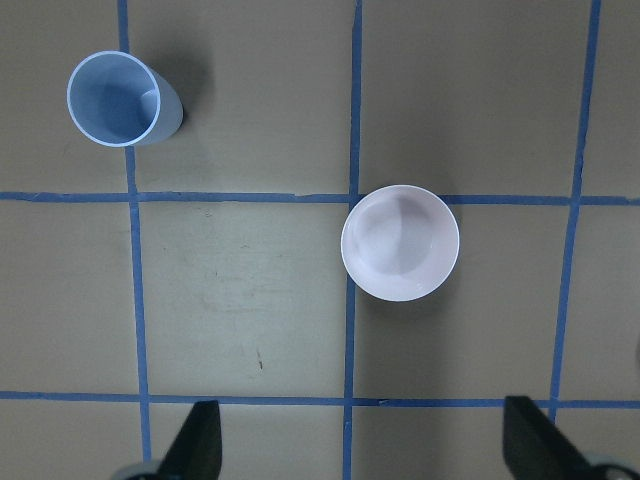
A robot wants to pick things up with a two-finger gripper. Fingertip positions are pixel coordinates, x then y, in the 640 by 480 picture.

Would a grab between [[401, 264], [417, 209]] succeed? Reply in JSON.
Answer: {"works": false, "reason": "too_narrow"}

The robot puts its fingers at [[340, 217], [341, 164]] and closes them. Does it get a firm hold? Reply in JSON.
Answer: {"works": false, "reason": "finger_hits_object"}

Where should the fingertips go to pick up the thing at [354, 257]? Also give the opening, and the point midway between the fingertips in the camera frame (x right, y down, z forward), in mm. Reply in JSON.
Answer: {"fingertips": [[390, 312], [405, 258]], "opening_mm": 61, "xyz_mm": [81, 47, 497]}

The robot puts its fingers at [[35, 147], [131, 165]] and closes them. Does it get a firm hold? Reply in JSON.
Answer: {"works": false, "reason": "slips"}

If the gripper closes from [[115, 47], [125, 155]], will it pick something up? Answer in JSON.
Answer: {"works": true}

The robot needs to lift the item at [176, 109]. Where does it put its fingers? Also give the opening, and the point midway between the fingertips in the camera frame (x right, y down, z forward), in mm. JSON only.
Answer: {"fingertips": [[106, 150], [128, 47]], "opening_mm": 90, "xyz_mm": [-177, -122, 399]}

